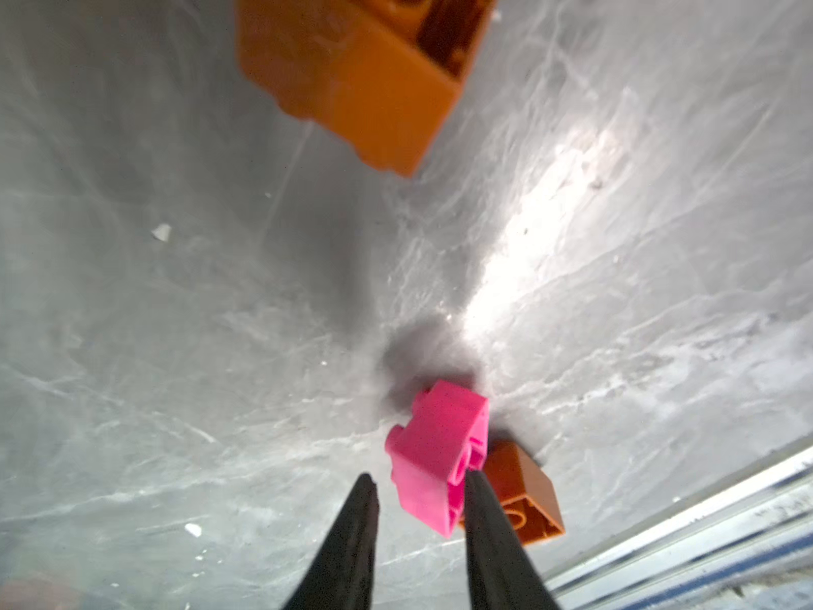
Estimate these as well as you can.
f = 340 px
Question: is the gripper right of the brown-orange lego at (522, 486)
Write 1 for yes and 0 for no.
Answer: 0

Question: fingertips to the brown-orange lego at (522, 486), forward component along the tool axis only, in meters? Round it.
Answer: 0.02 m

